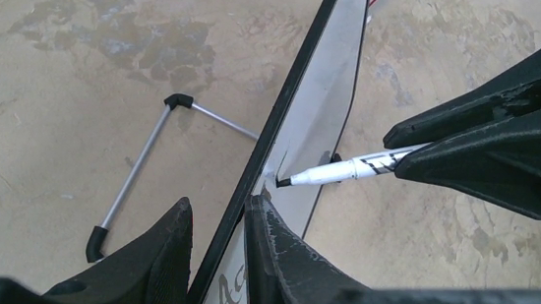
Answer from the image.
Prompt: If the camera were focused on the marker at <378, 163>, would switching to the thin metal leg at <230, 124> mean focusing nearer?
(a) yes
(b) no
Response: b

Prompt: Which would a tape measure from the camera show a smaller reading for, the thin metal leg at <230, 124> or the marker at <378, 163>?
(a) the marker
(b) the thin metal leg
Response: a

Prompt: I want to add a text label beside the marker at <378, 163> on its side facing the gripper. Should it go to the left or right of the marker at <378, 163>?
(a) left
(b) right
Response: a

Prompt: True or false: from the camera, it is false that the thin metal leg at <230, 124> is left of the marker at <378, 163>?
(a) false
(b) true
Response: a

